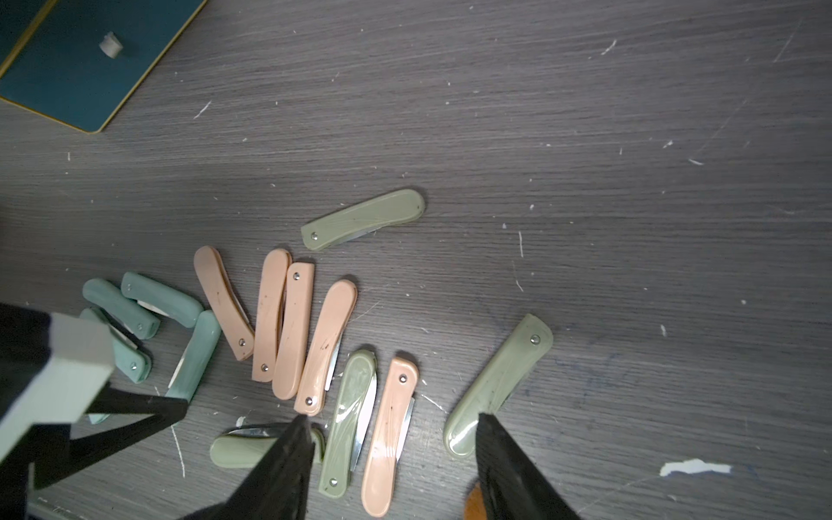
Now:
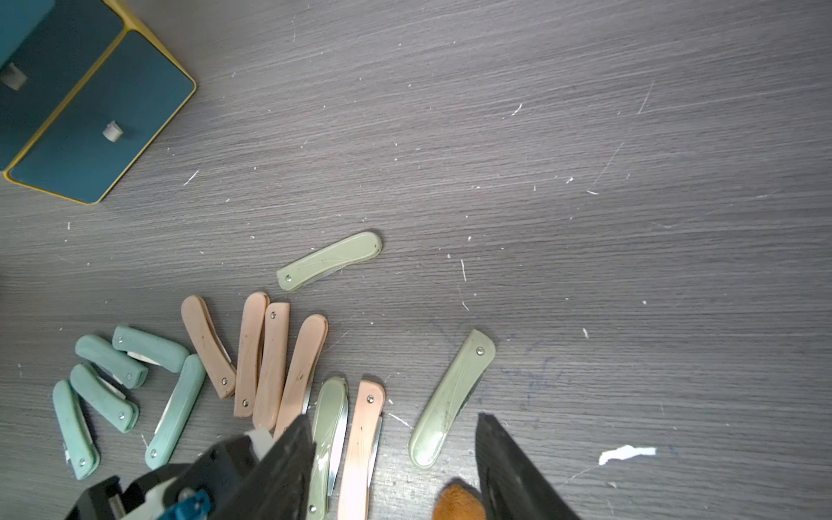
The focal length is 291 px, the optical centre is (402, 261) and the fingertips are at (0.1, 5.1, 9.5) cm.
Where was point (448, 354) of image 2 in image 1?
[494, 338]
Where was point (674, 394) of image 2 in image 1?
[763, 410]
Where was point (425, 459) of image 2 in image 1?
[461, 447]
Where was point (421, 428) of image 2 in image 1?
[460, 415]
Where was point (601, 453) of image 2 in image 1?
[664, 464]
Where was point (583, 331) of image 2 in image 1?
[661, 328]
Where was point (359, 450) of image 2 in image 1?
[387, 429]
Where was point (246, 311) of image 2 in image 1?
[266, 269]
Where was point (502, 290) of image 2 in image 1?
[566, 272]
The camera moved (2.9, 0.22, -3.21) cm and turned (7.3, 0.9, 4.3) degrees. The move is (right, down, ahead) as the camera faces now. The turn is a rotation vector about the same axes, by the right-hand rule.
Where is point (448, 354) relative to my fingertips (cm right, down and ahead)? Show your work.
Same point in image 1: (494, 338)
Lens distortion: small
Without the rotation = (494, 338) rotated by (-7.3, -0.9, -4.3) degrees = (500, 371)
Parallax in x = 500 − 448 = 52 px
Pixels from centre = 500 − 402 = 98 px
Depth = (focal length × move right − pixels from centre × move ahead) / parallax = (291 × 2.9 − 98 × (-3.21)) / 52 = (843.9 − (-314.58)) / 52 = 1158.48 / 52 = 22.3 cm
Right of the camera ≈ 3.5 cm
Down from the camera ≈ 6.6 cm
Offset = (right, down, depth) − fingertips = (3.5, 6.6, 22.3) − (0.1, 5.1, 9.5) = (3.4, 1.5, 12.8) cm
If I closed now, would that point be between the fingertips? no
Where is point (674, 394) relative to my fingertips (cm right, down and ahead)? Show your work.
Same point in image 1: (763, 410)
Lens distortion: small
Without the rotation = (763, 410) rotated by (-7.3, -0.9, -4.3) degrees = (788, 427)
Parallax in x = 788 − 674 = 114 px
Pixels from centre = 788 − 402 = 386 px
Depth = (focal length × move right − pixels from centre × move ahead) / parallax = (291 × 2.9 − 386 × (-3.21)) / 114 = (843.9 − (-1239.06)) / 114 = 2082.96 / 114 = 18.3 cm
Right of the camera ≈ 17.1 cm
Down from the camera ≈ 7.8 cm
Offset = (right, down, depth) − fingertips = (17.1, 7.8, 18.3) − (0.1, 5.1, 9.5) = (17.0, 2.7, 8.8) cm
If I closed now, would that point be between the fingertips? no
